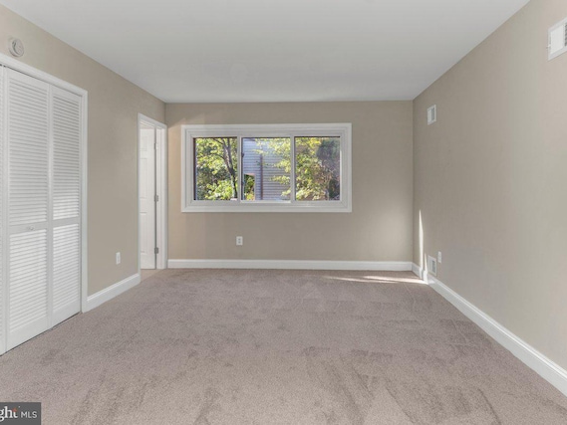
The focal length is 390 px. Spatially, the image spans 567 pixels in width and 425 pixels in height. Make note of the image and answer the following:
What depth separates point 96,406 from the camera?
2.05 meters

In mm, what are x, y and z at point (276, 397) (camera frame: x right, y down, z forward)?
(-38, 1023, 2140)

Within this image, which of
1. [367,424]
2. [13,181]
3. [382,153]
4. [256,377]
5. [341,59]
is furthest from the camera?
[382,153]

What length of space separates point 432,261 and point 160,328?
3138 millimetres

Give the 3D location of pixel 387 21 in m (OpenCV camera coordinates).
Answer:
(0.78, -1.44, 2.91)

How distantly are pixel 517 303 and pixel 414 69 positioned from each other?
2564mm

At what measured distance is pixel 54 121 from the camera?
10.8ft

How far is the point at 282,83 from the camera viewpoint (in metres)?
4.57

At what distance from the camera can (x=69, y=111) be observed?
3478mm

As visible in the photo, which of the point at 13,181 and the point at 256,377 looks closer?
the point at 256,377

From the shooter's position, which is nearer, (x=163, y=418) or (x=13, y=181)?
(x=163, y=418)

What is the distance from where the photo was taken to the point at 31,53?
3.00m

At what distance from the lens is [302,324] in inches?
130

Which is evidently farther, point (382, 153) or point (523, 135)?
point (382, 153)

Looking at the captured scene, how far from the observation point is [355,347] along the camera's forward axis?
2809mm

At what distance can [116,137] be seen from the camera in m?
4.27

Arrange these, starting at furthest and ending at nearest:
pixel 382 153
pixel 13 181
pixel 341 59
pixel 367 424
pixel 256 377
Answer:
pixel 382 153 > pixel 341 59 > pixel 13 181 > pixel 256 377 > pixel 367 424

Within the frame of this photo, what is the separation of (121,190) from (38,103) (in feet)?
4.69

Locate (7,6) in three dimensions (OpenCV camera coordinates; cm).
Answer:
(-192, -143, 273)

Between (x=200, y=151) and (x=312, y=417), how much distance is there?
454 cm

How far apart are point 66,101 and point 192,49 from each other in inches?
47.1

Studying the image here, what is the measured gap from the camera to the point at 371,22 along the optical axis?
9.61ft

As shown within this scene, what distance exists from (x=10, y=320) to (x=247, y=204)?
3367mm
